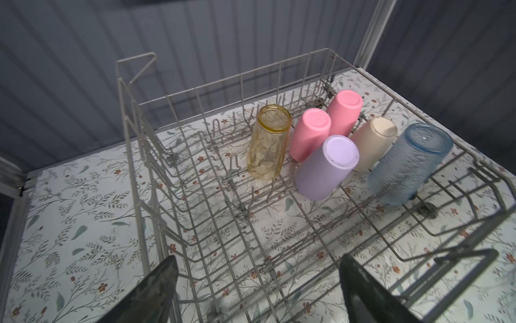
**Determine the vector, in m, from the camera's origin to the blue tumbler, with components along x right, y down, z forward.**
(0.254, -0.014, 0.286)

